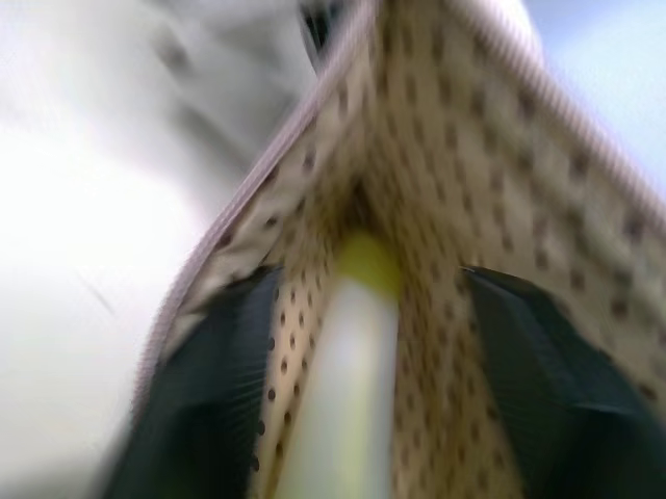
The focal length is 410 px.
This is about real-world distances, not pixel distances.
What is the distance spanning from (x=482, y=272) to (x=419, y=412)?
0.248ft

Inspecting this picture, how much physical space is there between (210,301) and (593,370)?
68 millimetres

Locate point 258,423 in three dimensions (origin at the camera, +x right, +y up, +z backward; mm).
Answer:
(-13, -32, -76)

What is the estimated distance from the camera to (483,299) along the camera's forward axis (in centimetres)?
9.2

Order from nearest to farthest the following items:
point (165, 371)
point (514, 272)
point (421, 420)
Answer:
1. point (165, 371)
2. point (514, 272)
3. point (421, 420)

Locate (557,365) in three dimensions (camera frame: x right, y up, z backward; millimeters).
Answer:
(38, -19, -67)

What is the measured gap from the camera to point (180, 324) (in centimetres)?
7.8

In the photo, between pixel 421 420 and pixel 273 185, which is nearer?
pixel 273 185

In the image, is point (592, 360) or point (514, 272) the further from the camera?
point (514, 272)

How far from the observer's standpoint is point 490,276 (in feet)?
0.312

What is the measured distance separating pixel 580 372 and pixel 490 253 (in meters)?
0.052

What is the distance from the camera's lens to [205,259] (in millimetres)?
82

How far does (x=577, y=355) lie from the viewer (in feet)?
0.225

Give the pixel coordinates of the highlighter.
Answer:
(349, 364)

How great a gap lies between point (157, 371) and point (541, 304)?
0.072 meters

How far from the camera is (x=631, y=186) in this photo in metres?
0.071

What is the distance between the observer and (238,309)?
0.250 feet

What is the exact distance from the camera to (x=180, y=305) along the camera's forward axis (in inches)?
3.20
